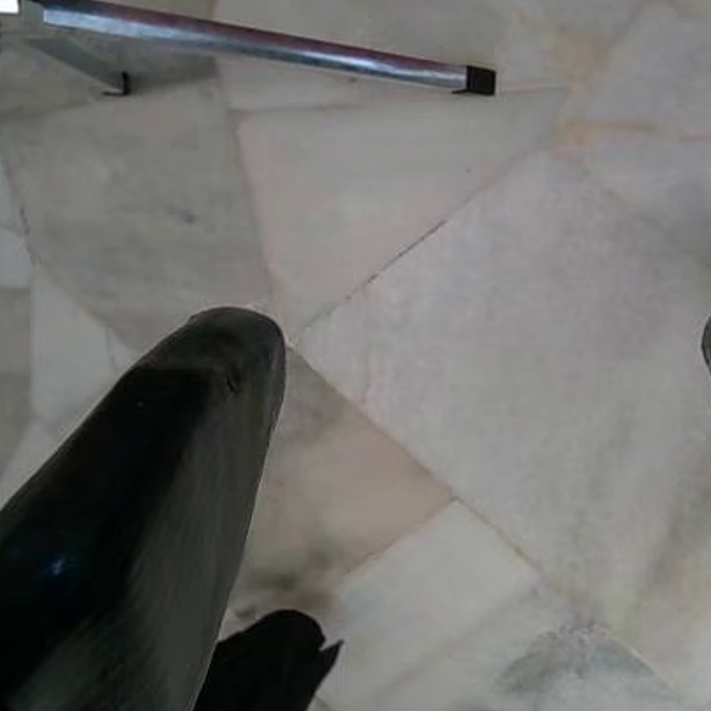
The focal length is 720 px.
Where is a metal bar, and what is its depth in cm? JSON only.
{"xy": [67, 13], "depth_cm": 42.0}
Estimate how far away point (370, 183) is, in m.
0.675
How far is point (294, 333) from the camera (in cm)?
72.4
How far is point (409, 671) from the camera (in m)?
0.736
